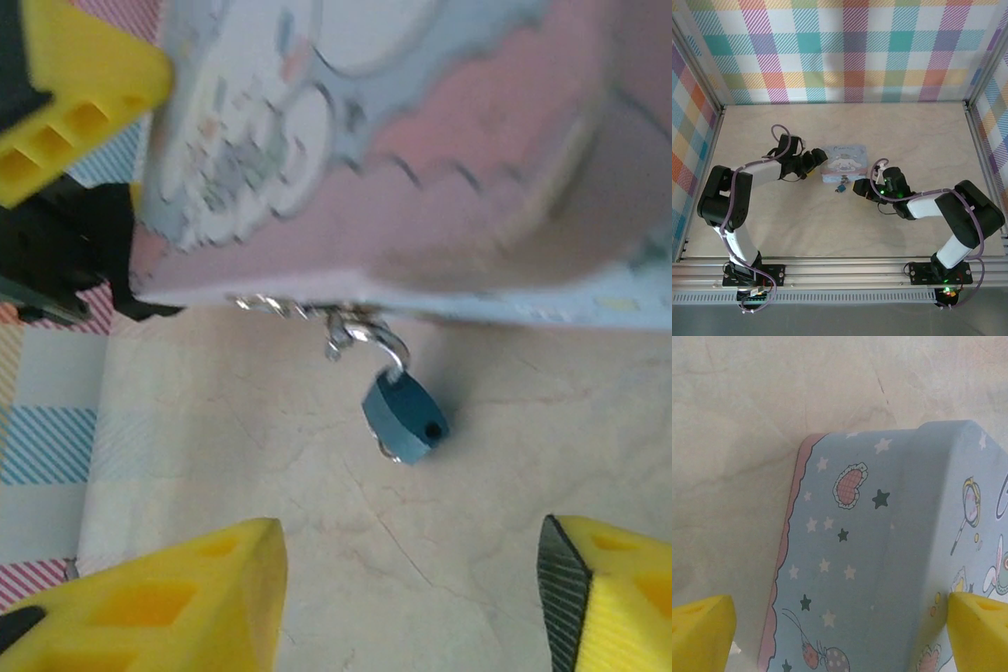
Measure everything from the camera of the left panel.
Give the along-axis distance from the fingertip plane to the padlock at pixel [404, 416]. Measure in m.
0.056 m.
